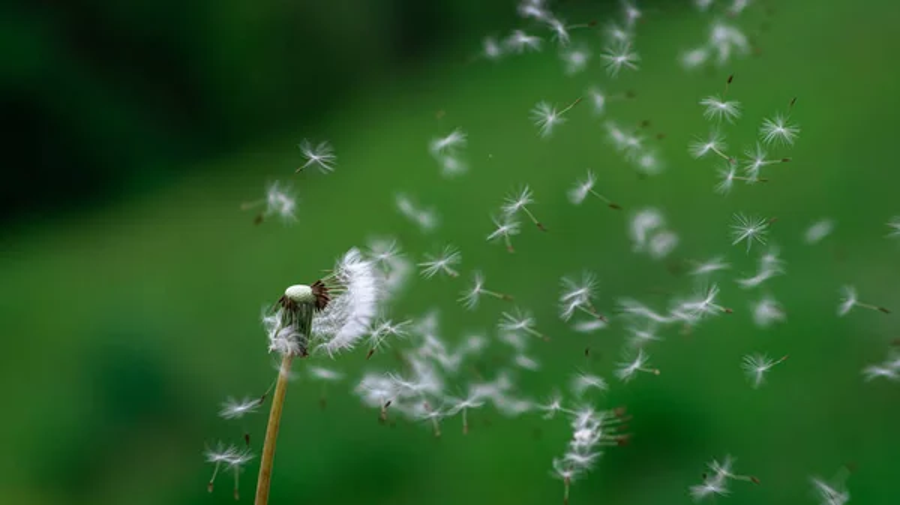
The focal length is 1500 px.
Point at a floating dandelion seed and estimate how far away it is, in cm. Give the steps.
Position in the image: (854, 301)
Edge pixels: (840, 298), (890, 312)
Size in pixels = √((890 − 840)² + (312 − 298)²) = 52 px
Actual size ≈ 1.2 cm
Distance = focal length × actual size / size in pixels = 1500 × 1.2 / 52 = 34.6 cm
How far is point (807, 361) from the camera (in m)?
0.341
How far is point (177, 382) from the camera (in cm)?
39.5
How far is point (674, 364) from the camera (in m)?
0.347
